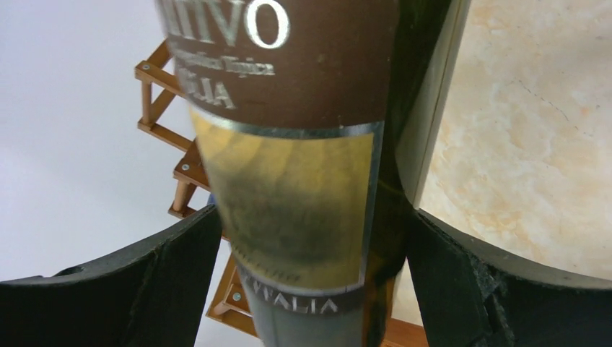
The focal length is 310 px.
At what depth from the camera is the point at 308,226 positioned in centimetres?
9.0

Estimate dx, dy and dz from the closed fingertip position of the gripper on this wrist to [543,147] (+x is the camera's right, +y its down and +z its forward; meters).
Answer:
(0.198, -0.042, 0.114)

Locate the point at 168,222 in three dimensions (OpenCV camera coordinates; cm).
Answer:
(-27.8, 9.5, 60.6)

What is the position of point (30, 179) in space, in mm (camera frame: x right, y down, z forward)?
(-457, 10, 502)

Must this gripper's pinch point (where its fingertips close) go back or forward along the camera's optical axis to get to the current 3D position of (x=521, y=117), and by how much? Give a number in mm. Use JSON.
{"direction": "forward", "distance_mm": 122}

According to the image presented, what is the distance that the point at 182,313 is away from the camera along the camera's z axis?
0.103 meters

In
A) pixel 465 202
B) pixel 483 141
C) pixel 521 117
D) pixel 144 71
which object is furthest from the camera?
pixel 144 71

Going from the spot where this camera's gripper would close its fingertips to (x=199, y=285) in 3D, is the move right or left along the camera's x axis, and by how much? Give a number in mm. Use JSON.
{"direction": "left", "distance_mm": 43}

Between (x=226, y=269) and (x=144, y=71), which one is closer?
(x=144, y=71)

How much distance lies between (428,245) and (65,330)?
0.357 ft

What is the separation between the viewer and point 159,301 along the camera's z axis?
0.087 m

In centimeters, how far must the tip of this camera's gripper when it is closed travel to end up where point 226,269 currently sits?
32.8

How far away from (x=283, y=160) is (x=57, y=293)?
0.050 m

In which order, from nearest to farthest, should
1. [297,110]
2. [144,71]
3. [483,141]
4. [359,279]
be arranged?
[297,110] < [359,279] < [483,141] < [144,71]

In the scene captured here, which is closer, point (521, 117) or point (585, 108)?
point (585, 108)

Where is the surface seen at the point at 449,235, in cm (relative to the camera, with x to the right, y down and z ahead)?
(4.7, 2.1, 10.5)

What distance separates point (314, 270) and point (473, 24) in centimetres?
29.1

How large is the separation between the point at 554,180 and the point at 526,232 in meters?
0.057

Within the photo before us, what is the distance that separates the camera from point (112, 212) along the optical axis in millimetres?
557

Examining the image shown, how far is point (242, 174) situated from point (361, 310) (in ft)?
0.231

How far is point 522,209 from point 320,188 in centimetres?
28.5

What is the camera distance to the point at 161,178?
61.1cm

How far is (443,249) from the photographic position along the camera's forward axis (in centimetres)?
10.5

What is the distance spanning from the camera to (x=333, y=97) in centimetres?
7.1

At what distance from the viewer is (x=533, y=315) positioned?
6.3 centimetres

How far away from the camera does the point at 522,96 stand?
266 mm

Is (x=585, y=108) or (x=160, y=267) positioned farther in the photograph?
(x=585, y=108)
